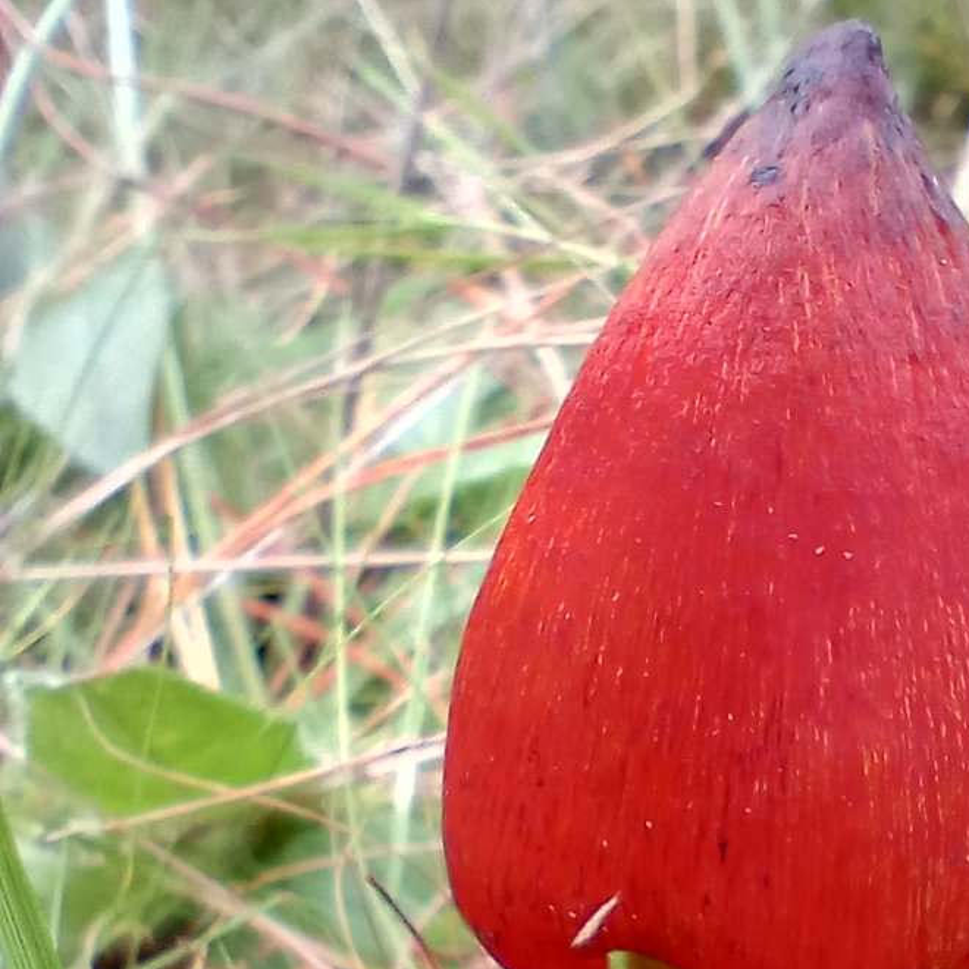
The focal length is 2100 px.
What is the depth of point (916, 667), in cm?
9.6
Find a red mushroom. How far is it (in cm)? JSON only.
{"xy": [783, 689], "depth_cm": 9.6}
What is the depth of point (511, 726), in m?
0.101
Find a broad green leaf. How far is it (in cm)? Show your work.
Position in the image: (156, 740)
Opposite edges: (28, 728), (303, 753)
Size in pixels = √((303 - 28)² + (753 - 728)²) = 276 px
Real size ≈ 1.8 cm
Depth = focal length · real size / size in pixels = 2100 · 1.8 / 276 = 13.7 cm
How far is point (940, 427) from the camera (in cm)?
9.7
